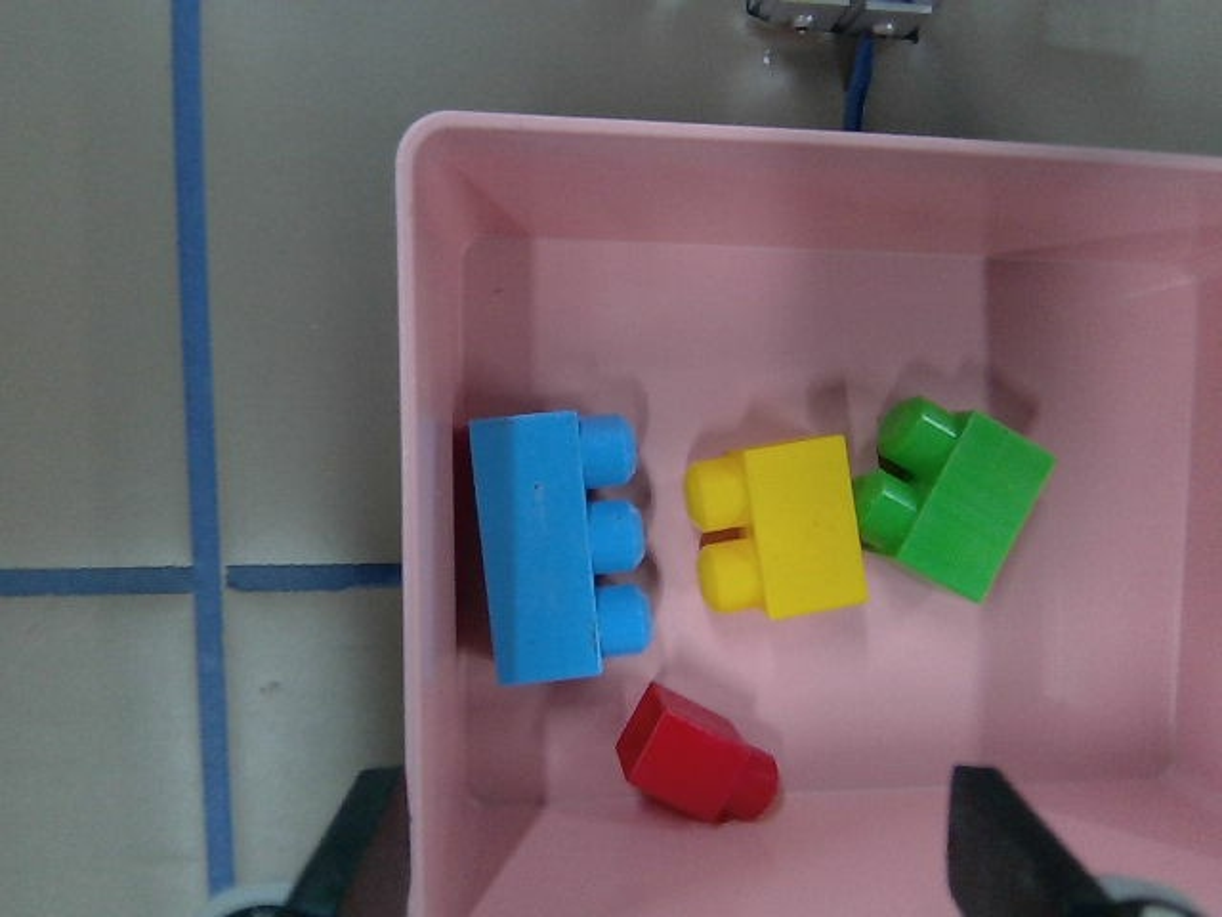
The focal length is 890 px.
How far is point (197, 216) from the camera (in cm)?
32.5
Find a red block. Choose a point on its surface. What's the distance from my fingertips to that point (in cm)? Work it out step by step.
Where the fingertips would meet: at (684, 779), depth ≈ 16.0 cm
Red block: at (684, 755), depth ≈ 32.3 cm
Ahead = object depth − fingertip depth = 32.3 − 16.0 = 16.3 cm
Right of the fingertips ≈ 1.3 cm
Down from the fingertips ≈ 5.0 cm
Distance = √(ahead² + right² + down²) = √(16.3² + 1.3² + 5.0²) = 17.1 cm
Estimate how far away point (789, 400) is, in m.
0.35
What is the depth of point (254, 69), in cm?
32.4
